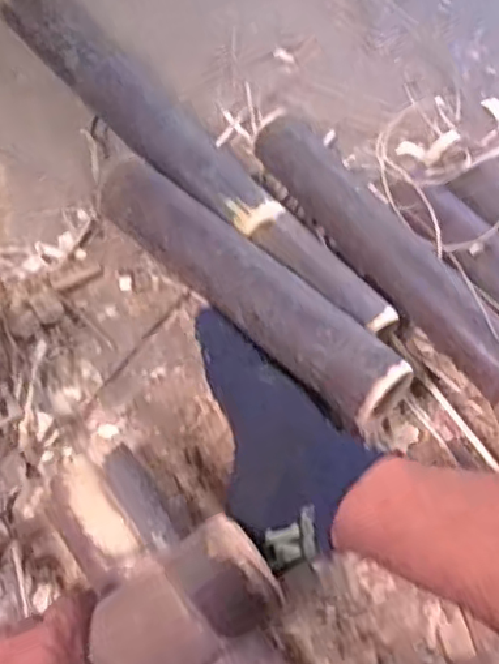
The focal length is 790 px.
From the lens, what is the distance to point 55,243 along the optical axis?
77.0 cm

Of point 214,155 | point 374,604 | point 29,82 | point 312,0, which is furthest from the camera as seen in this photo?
point 312,0

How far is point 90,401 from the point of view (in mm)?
690

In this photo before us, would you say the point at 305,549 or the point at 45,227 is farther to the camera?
the point at 45,227

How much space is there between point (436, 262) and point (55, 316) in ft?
1.159

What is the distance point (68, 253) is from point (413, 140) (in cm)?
41.3

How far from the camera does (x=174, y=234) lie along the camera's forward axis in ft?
2.294

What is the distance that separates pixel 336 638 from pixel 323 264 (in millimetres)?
313

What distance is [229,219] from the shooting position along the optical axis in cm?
73.4

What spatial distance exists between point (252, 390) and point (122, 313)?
18.6cm

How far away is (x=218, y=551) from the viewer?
542 millimetres

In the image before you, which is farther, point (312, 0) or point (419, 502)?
point (312, 0)

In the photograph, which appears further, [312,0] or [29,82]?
[312,0]

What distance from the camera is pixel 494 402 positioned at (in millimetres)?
711

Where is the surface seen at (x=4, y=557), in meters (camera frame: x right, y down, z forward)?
(-0.183, 0.168, 0.604)

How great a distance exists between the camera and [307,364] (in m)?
0.641

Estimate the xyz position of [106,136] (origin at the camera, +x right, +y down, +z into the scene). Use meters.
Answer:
(-0.154, -0.211, 0.845)

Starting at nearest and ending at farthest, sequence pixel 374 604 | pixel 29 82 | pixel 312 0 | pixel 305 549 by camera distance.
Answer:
1. pixel 305 549
2. pixel 374 604
3. pixel 29 82
4. pixel 312 0

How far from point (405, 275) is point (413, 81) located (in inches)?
12.53

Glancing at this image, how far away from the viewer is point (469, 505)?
1.619 ft

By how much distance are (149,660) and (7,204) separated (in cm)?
47.6

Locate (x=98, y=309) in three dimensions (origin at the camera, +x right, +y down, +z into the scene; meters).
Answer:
(-0.141, -0.021, 0.741)

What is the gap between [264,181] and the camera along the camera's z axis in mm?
825
